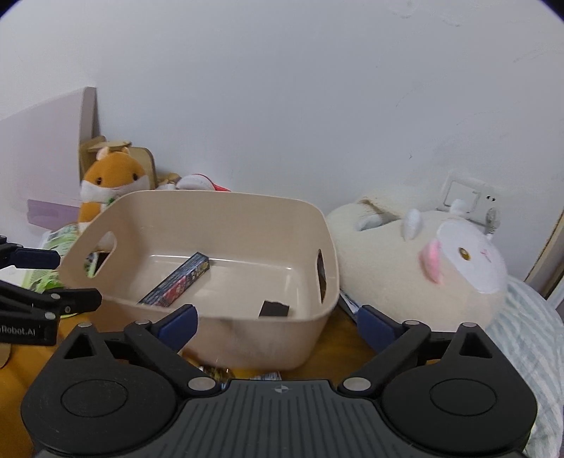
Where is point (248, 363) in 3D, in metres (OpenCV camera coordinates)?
(-0.032, 0.118, 0.247)

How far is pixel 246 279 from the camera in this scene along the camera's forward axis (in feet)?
1.262

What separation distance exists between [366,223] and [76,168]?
636mm

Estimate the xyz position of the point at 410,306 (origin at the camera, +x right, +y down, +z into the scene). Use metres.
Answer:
(0.133, 0.060, 0.240)

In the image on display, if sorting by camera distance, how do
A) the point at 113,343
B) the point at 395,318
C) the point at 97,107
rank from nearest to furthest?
the point at 113,343 → the point at 395,318 → the point at 97,107

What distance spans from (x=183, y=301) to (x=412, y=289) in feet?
0.952

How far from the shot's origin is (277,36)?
33.7 centimetres

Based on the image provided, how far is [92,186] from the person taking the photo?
31.4cm

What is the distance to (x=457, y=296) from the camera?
22.6 centimetres

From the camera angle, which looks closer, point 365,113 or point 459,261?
point 459,261

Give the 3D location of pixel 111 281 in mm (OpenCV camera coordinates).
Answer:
(-233, 48, 309)

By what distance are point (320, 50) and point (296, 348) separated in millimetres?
435

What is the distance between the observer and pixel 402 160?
16.66 inches

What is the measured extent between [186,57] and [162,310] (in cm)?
45.6

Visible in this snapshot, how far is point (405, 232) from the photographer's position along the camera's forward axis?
28.2 centimetres

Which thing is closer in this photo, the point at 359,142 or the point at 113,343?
the point at 113,343

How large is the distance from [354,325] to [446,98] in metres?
0.411

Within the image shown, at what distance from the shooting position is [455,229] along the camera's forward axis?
0.289m

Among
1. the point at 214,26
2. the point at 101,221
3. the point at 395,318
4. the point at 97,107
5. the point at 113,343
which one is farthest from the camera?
the point at 97,107

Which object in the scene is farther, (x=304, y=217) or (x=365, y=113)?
(x=365, y=113)

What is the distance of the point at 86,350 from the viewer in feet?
0.227

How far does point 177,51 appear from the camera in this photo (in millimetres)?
370

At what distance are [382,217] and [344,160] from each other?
0.408ft
